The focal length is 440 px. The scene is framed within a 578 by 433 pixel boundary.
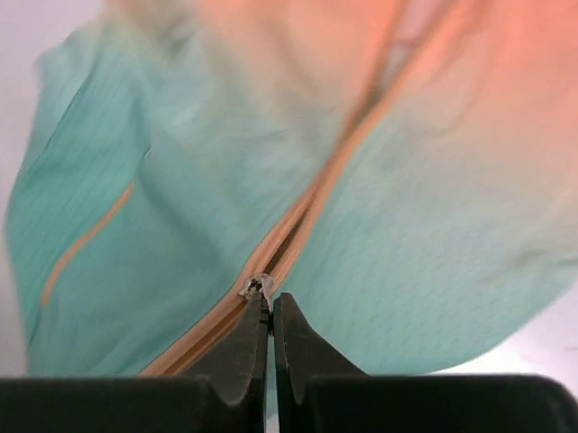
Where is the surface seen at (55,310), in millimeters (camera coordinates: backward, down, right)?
(-307, 66, -165)

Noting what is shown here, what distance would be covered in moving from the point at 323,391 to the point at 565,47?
36.6 cm

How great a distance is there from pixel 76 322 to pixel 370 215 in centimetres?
21.6

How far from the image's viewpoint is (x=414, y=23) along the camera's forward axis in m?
0.329

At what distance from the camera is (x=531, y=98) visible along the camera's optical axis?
0.316m

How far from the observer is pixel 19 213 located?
322 mm

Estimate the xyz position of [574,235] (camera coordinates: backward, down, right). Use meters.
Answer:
(-0.304, 0.013, 0.191)

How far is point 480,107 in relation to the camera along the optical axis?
1.036 ft

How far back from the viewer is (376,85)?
0.315 meters

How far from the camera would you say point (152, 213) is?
1.038ft

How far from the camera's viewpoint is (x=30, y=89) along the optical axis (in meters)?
0.355

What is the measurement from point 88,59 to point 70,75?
0.018 metres

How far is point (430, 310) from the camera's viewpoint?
295 millimetres

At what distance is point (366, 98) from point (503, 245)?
13.6 cm

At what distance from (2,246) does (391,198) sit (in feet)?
0.945

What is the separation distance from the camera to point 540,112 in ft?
1.020

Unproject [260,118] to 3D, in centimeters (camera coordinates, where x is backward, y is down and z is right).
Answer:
(-31.5, -6.9, -2.1)

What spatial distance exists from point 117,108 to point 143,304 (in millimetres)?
145
